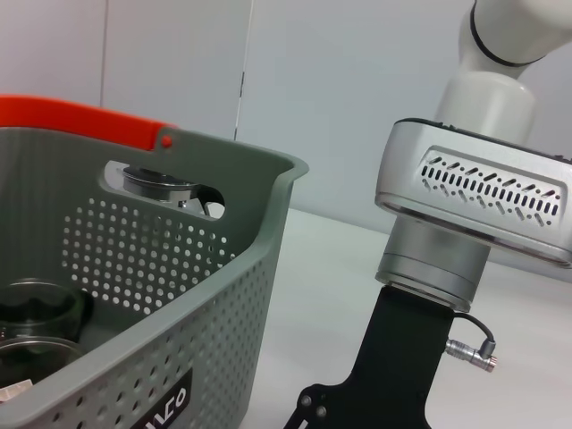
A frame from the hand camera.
How far is point (297, 13) from where the picture was taken? Use cm. No need to be exact. 87 cm.
How far is point (310, 302) from where the picture was taken? Use cm. No need to be exact. 60 cm.
How far is point (314, 234) from where the picture was taken? Use cm. No need to be exact. 82 cm.
How far is point (83, 301) from where the picture was taken? Use cm. No need to be exact. 44 cm.
